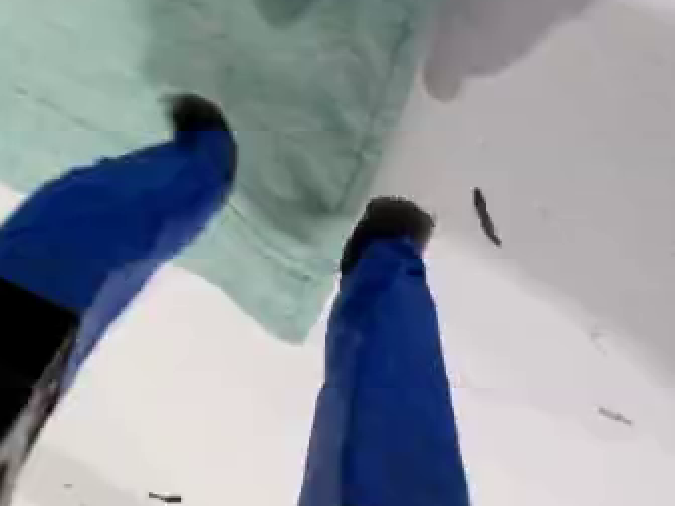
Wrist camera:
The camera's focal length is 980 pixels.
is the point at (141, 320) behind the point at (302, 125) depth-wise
Yep
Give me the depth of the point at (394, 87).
Approximately 15.7 centimetres
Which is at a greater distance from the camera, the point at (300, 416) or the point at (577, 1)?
The point at (300, 416)
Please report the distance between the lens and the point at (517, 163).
Approximately 15.5 centimetres
